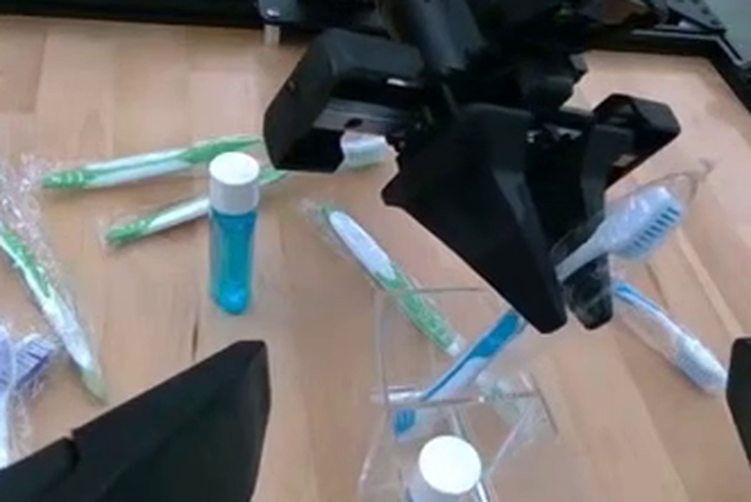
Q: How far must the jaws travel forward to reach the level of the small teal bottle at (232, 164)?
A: Looks like 24 cm.
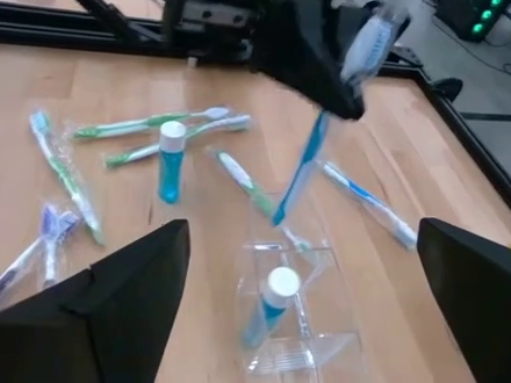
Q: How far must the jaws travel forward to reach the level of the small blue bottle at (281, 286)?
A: Looks like 12 cm.
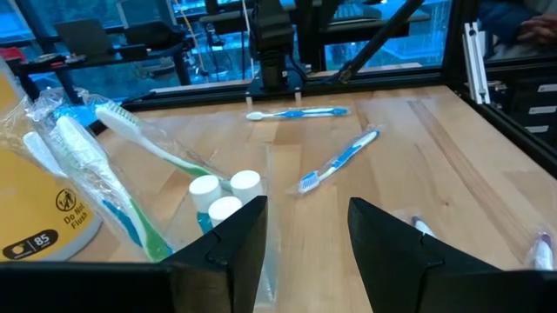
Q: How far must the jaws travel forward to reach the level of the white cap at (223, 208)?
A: Looks like 7 cm.
